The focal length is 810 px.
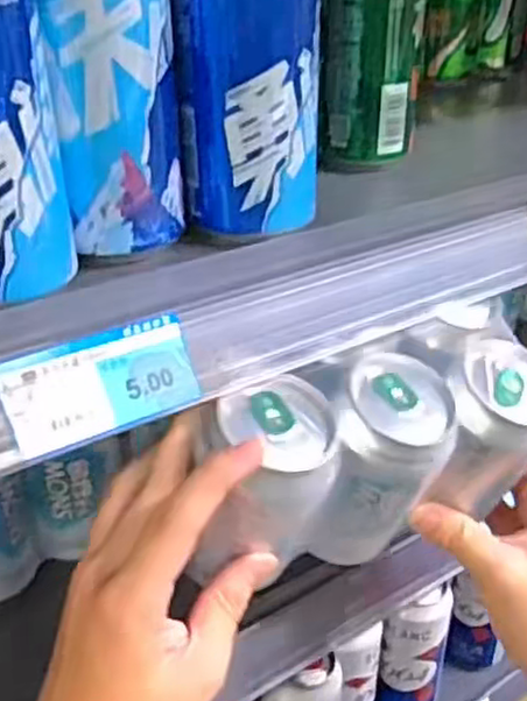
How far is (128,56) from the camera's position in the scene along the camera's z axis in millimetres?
342

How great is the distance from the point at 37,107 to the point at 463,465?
245 mm

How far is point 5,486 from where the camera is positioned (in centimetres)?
46.4

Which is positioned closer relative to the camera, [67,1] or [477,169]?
[67,1]

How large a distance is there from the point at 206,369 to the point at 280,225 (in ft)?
0.286

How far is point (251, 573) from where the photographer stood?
1.208 ft

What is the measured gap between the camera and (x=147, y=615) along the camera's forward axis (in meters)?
0.319

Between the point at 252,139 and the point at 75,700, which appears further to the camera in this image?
the point at 252,139

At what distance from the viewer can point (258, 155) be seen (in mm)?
378

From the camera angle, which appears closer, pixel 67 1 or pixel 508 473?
pixel 67 1

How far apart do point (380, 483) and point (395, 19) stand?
0.260m

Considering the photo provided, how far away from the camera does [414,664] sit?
0.685m

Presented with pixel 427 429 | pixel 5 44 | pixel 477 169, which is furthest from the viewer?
pixel 477 169

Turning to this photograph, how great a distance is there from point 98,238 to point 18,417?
0.315 ft

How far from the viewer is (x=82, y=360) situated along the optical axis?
1.063 feet

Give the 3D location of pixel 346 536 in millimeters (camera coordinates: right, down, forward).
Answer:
(43, 97, 411)

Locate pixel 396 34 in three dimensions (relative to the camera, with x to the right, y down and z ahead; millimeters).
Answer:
(75, -173, 470)

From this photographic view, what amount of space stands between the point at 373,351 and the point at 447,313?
0.157ft

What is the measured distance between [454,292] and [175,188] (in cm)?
15.3

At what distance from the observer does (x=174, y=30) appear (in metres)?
0.364

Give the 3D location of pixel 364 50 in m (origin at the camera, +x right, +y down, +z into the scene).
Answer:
(0.057, -0.165, 0.474)

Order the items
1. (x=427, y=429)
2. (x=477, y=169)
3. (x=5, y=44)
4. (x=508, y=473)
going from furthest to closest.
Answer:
(x=477, y=169)
(x=508, y=473)
(x=427, y=429)
(x=5, y=44)

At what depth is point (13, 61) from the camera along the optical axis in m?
0.308
